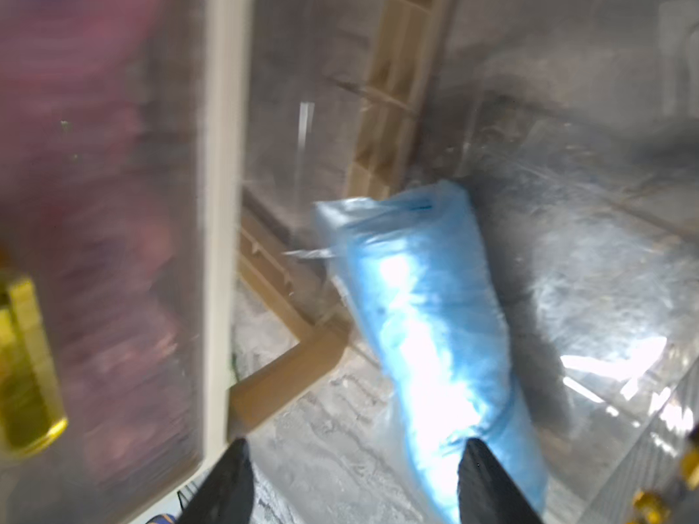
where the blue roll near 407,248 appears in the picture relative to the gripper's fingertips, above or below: Above.
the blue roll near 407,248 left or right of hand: Right.
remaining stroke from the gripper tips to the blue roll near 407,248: 4 centimeters.
